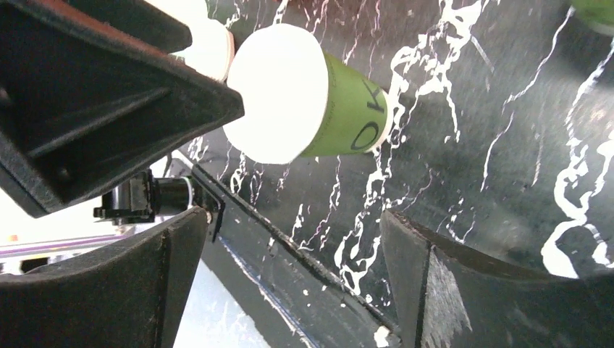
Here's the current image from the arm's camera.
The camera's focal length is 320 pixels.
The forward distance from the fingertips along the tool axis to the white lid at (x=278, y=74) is 9.1 centimetres.
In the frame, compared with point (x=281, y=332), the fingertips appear higher.
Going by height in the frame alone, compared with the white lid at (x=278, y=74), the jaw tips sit lower.
